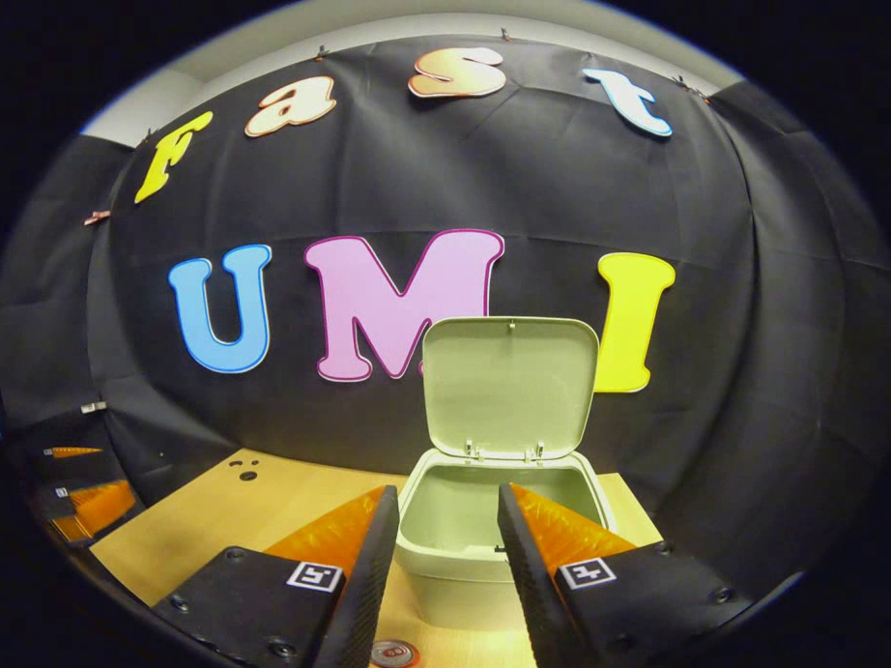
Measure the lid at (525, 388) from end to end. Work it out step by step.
Actual size ≈ 19.2 cm
Opposite edges: (424, 388), (592, 388)
Size in the image = 592 − 424 = 168 px
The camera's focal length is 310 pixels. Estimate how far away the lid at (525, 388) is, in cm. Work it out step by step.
Depth = focal length × actual size / size in the image = 310 × 19.2 / 168 = 35.4 cm
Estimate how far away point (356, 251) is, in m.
0.491
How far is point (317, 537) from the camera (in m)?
0.092
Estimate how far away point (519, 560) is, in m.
0.088
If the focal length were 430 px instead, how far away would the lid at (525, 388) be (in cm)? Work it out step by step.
Depth = focal length × actual size / size in the image = 430 × 19.2 / 168 = 49.1 cm
